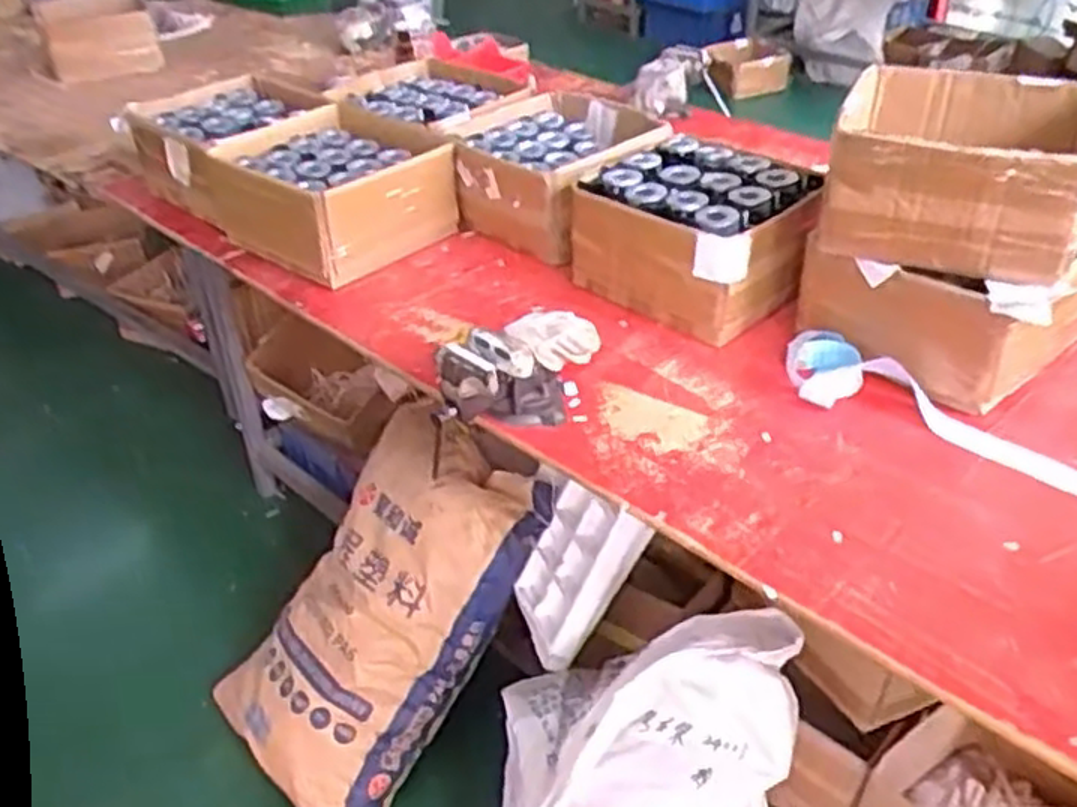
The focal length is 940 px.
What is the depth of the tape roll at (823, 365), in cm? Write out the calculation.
Edges: (785, 367), (863, 367)
Actual span ≈ 11.0 cm
Span in pixels = 863 - 785 = 78 px
Distance = focal length · actual span / span in pixels = 940 · 11.0 / 78 = 132.6 cm
